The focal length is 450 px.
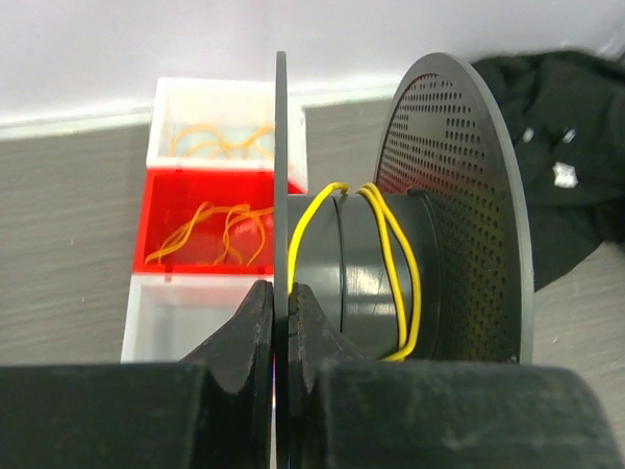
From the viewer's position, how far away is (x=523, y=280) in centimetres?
12.6

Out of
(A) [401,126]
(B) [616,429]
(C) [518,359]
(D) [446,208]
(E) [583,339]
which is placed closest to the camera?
(C) [518,359]

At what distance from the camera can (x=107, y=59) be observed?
525mm

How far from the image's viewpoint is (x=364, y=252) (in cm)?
17.3

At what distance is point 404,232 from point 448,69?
0.065 metres

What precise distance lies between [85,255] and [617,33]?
2.706ft

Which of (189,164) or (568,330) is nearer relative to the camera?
(189,164)

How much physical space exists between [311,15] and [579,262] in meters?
0.452

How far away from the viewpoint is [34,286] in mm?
478

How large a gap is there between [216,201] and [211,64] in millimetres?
186

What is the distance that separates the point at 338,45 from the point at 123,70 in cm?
27.5

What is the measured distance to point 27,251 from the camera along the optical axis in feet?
1.616

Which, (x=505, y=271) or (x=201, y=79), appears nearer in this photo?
(x=505, y=271)

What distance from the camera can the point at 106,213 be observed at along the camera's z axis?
20.70 inches

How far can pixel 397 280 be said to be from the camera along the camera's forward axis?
0.172 meters

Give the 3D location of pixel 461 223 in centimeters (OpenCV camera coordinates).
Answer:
(5.2, -0.4, 16.0)

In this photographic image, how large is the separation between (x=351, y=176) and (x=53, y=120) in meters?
0.398

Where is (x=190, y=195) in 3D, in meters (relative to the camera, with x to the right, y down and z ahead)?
(-0.141, -0.045, 0.510)

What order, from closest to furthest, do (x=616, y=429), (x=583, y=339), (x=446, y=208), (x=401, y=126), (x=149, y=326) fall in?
(x=446, y=208) → (x=401, y=126) → (x=149, y=326) → (x=616, y=429) → (x=583, y=339)

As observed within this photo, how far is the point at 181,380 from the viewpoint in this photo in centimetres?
3.3

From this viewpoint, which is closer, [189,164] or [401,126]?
[401,126]

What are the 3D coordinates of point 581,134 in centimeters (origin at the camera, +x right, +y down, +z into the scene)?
(35.7, -13.2, 61.9)

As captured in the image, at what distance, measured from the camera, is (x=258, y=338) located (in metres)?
0.096
